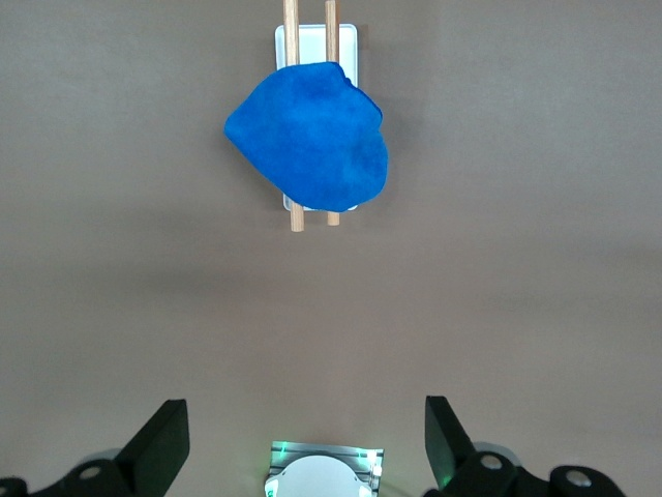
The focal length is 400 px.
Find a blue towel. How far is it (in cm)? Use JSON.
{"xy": [306, 126], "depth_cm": 40.8}
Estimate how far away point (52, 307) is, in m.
0.62
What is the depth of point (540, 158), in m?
0.55
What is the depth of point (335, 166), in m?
0.43
